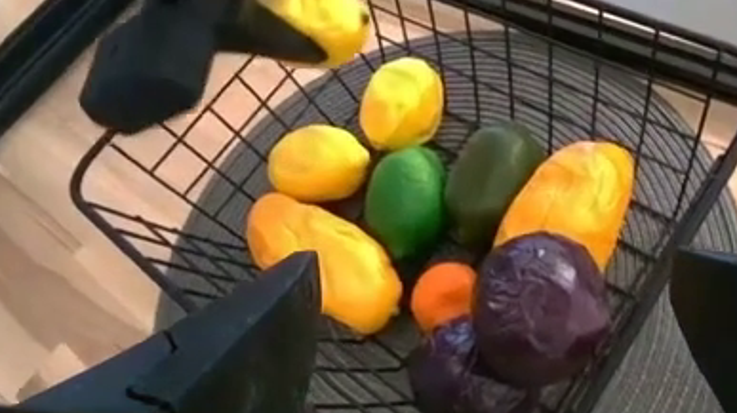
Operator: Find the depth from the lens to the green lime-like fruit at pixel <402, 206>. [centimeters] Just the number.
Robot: 35.9
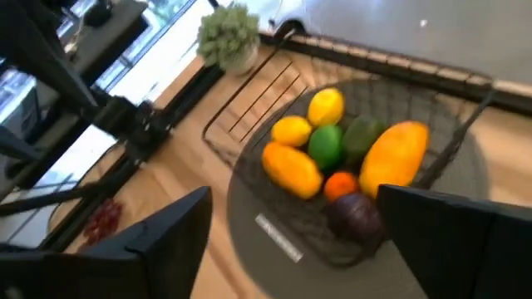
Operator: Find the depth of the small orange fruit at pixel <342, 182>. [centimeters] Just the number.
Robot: 35.5
